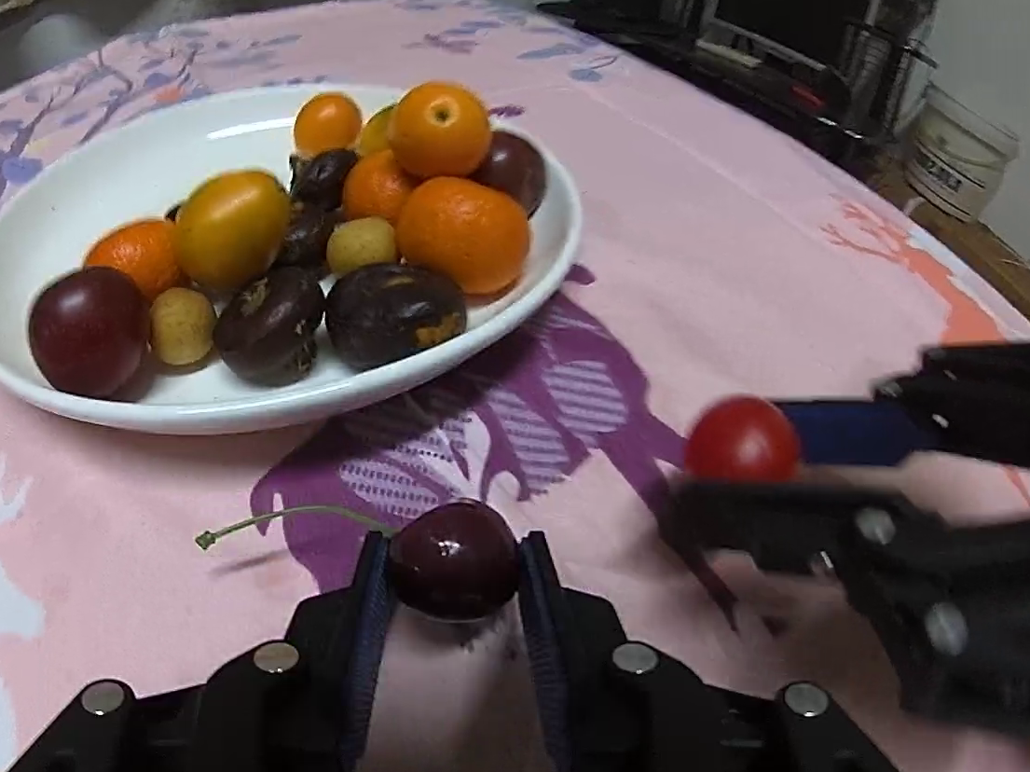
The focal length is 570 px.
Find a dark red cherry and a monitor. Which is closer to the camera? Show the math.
Dark red cherry: at (454, 558), depth ≈ 10.7 cm
Monitor: at (797, 2), depth ≈ 93.0 cm
Depths: 10.7 < 93.0
Answer: dark red cherry
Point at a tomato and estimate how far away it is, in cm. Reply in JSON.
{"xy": [743, 440], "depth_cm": 11.6}
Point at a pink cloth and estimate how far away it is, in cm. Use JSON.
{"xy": [694, 244], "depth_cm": 25.3}
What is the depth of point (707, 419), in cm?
12.4
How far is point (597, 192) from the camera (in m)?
0.276
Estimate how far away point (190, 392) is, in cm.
16.5
